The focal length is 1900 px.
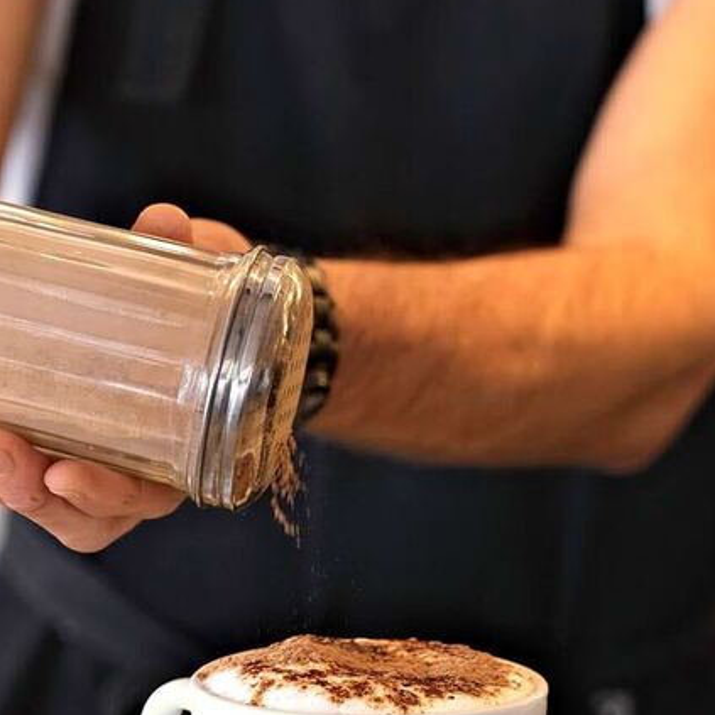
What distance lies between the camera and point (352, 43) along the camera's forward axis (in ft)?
4.78

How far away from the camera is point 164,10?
4.79 feet

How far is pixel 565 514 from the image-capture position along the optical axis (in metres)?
1.48

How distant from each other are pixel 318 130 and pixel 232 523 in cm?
31

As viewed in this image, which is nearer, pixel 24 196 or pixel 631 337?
pixel 631 337

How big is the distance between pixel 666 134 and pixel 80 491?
0.69 m

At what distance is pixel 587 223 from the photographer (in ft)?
4.43

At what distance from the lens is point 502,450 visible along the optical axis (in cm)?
122

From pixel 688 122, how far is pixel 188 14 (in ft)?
1.30

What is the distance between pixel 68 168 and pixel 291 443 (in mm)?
705

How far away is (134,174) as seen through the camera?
4.76 feet

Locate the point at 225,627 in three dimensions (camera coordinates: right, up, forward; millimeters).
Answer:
(-95, -195, 1370)

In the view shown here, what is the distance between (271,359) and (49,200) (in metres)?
0.77

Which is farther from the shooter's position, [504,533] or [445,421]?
[504,533]

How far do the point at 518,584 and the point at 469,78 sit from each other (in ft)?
1.28

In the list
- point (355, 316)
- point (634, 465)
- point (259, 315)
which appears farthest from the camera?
point (634, 465)

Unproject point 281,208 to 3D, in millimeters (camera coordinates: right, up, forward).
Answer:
(-58, 114, 1453)

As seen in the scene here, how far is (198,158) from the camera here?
4.76ft

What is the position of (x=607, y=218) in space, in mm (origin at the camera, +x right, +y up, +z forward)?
(174, 96, 1324)

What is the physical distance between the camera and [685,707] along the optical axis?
1491mm

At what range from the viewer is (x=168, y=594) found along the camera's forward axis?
139 centimetres

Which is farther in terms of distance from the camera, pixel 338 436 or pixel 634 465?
pixel 634 465

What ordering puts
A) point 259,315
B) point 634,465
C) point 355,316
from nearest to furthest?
point 259,315 < point 355,316 < point 634,465
